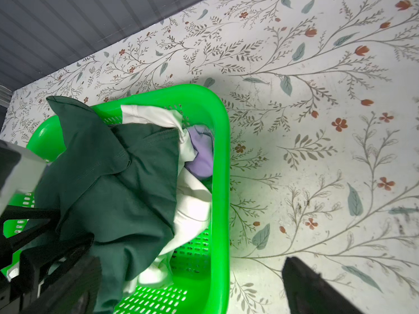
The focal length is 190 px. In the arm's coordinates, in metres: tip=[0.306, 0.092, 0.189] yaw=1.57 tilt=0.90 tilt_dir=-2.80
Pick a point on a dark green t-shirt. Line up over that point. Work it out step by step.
Dark green t-shirt: at (113, 184)
Going straight down, the gripper lands at: (230, 253)
Gap right in the image ≈ -0.134 m
Gap up in the image ≈ 0.070 m
Image right, in the arm's axes = (cos(yaw), sin(yaw)) = (cos(1.57), sin(1.57)) = (0.001, 1.000)
Image up, in the arm's axes = (-sin(yaw), cos(yaw)) = (-1.000, 0.001)
Move = gap right · image right + gap up · image up = -0.134 · (0.001, 1.000) + 0.070 · (-1.000, 0.001) = (-0.070, -0.134) m
New position = tip + move = (0.306, 0.092) + (-0.070, -0.134) = (0.236, -0.042) m
Distance to move = √((-0.070)² + (-0.134)²) = 0.151 m
Already lined up (within 0.02 m)? 0.151 ≥ 0.02, so no
